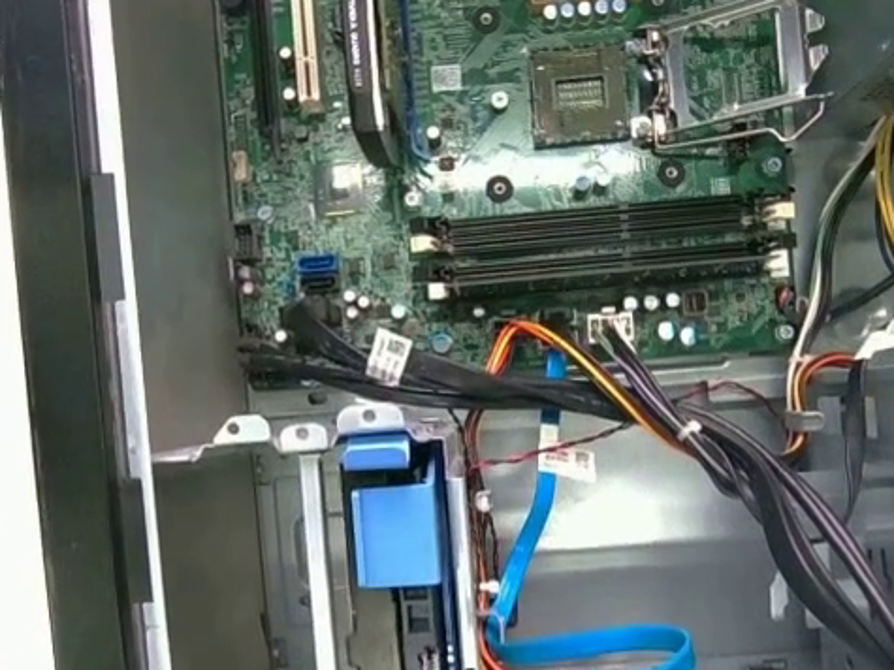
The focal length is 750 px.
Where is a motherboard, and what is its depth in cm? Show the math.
Location: (450, 168)
Edge pixels: (228, 161), (787, 161)
Size in pixels = 787 - 228 = 559 px
Real size ≈ 24.5 cm
Depth = focal length * real size / size in pixels = 750 * 24.5 / 559 = 32.9 cm
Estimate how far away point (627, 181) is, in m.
0.33
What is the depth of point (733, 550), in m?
0.35
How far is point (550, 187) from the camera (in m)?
0.33
